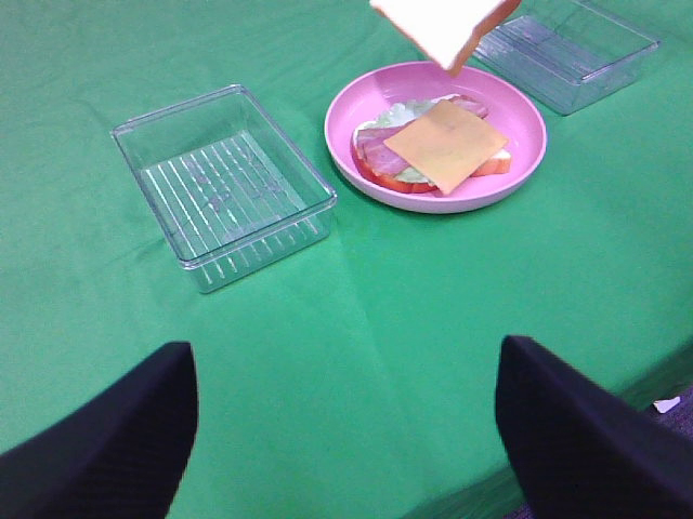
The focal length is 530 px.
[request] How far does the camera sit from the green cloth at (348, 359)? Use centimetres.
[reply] around 39 centimetres
